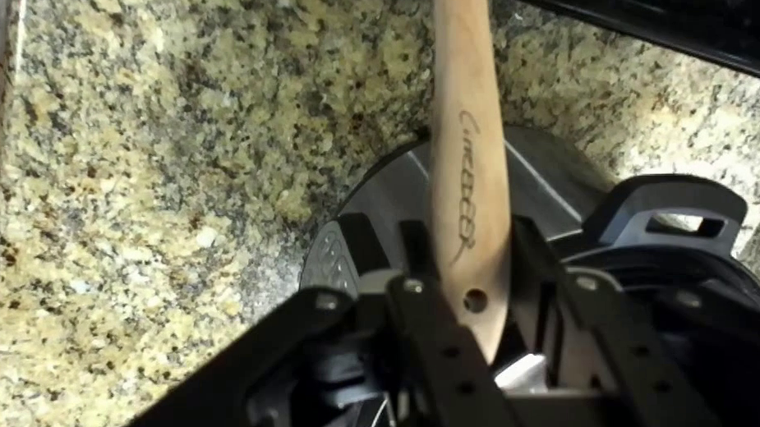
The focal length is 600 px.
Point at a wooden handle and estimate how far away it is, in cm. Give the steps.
Location: (468, 158)
Opposite edges: (431, 134), (502, 132)
Size in pixels = √((502 − 431)² + (134 − 132)²) = 71 px
Physical size ≈ 1.9 cm
Depth = focal length × physical size / size in pixels = 600 × 1.9 / 71 = 16.1 cm
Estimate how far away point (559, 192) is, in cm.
31.6
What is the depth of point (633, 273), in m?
0.266
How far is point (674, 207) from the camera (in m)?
0.258
